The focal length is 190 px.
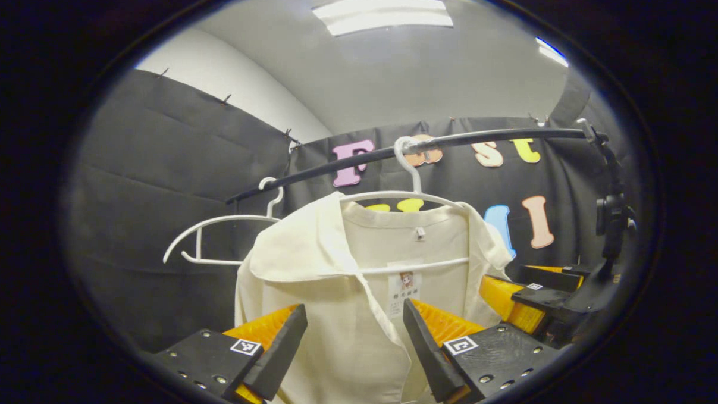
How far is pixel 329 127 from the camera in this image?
8.778 feet

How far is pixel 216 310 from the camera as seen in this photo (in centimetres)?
54.5

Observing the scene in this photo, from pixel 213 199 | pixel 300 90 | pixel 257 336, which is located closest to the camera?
pixel 257 336

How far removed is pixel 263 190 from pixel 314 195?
0.758 meters

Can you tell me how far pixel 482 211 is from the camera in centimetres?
75.2

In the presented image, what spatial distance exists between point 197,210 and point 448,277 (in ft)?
3.125

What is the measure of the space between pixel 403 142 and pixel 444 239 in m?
0.168

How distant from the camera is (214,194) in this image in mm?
738

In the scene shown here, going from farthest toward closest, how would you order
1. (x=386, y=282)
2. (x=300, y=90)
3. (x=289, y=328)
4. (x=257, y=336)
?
1. (x=300, y=90)
2. (x=386, y=282)
3. (x=289, y=328)
4. (x=257, y=336)

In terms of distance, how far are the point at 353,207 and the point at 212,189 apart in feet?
2.918

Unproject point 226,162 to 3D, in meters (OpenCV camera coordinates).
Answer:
(-0.722, -0.257, 0.843)

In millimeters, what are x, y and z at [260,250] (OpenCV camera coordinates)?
(-88, 50, 150)

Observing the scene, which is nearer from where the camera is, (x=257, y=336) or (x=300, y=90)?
(x=257, y=336)

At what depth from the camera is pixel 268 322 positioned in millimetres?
97

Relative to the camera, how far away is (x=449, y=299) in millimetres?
223

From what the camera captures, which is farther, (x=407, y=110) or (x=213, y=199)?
(x=407, y=110)

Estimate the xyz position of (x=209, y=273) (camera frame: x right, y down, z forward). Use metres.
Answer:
(-0.667, 0.358, 0.600)

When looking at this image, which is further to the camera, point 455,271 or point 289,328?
point 455,271

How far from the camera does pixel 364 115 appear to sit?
95.05 inches

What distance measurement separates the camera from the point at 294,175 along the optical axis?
0.344 meters

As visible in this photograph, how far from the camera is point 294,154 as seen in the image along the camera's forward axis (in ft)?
4.522

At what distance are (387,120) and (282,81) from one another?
1.558 meters

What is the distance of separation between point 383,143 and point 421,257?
1.024 metres
